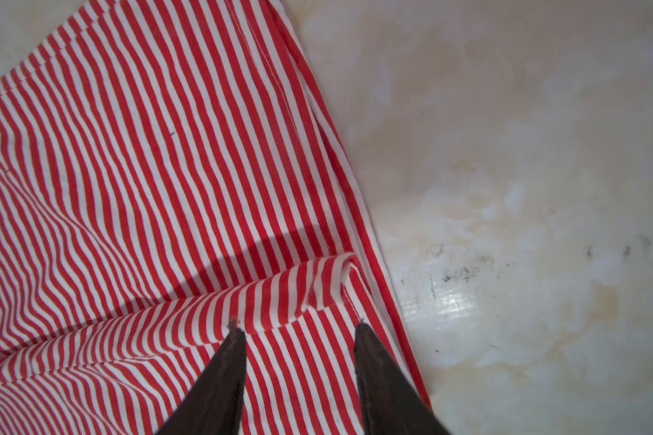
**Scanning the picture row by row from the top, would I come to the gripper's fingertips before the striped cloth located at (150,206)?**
No.

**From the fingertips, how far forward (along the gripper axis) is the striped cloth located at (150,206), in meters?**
0.085 meters.

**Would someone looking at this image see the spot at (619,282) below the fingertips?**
No.

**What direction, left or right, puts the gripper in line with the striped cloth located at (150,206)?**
Left.

